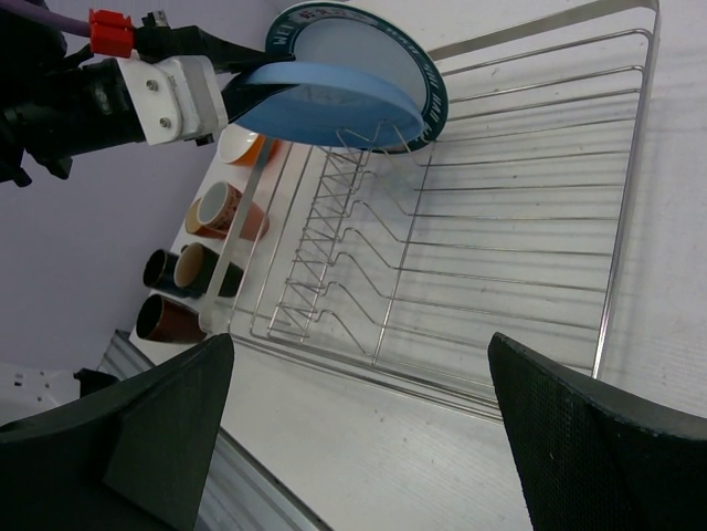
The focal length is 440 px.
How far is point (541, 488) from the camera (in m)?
0.103
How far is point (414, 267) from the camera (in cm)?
46.1
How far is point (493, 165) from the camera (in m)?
0.443
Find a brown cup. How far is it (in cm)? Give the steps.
Position in the image: (166, 321)
Edge pixels: (139, 315), (197, 324)
Apparent size = sqrt((197 - 139)^2 + (324 - 315)^2) = 59 px
True size: about 8.6 cm
Depth = focal length * true size / apparent size = 440 * 8.6 / 59 = 64.1 cm
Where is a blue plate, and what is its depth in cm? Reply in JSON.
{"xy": [339, 105], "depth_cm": 43.1}
